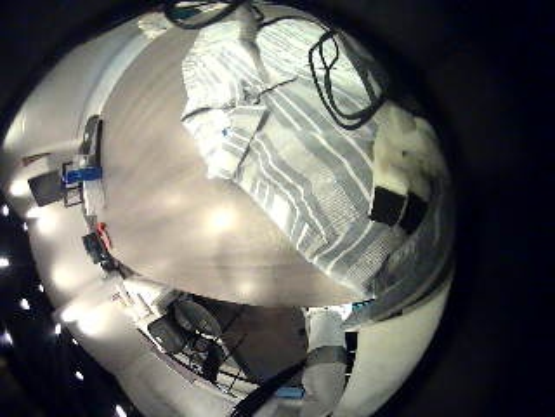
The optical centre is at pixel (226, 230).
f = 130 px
Prompt: what is distance of the spot at pixel (217, 231) to the camera
(A) 684 mm
(B) 405 mm
(C) 240 mm
Response: C

Prompt: what is distance of the spot at pixel (117, 242) to the camera
(A) 1247 mm
(B) 601 mm
Response: B

Prompt: what is distance of the spot at pixel (221, 251) to the camera
(A) 533 mm
(B) 249 mm
(C) 55 mm
(D) 117 mm
Response: B

Prompt: what is distance of the spot at pixel (158, 296) to the camera
(A) 1265 mm
(B) 1968 mm
Response: A

Prompt: what is distance of the spot at pixel (117, 256) to the camera
(A) 1118 mm
(B) 436 mm
(C) 1790 mm
(D) 698 mm
Response: D

Prompt: what is distance of the spot at pixel (169, 134) to the camera
(A) 132 mm
(B) 225 mm
Response: B

Prompt: Guess how far the spot at pixel (132, 330) is from the lens.
(A) 5689 mm
(B) 2798 mm
Response: B

Prompt: How far does the spot at pixel (221, 251) sit from the spot at pixel (158, 296)?
(A) 1439 mm
(B) 396 mm
(C) 208 mm
(D) 755 mm
Response: A

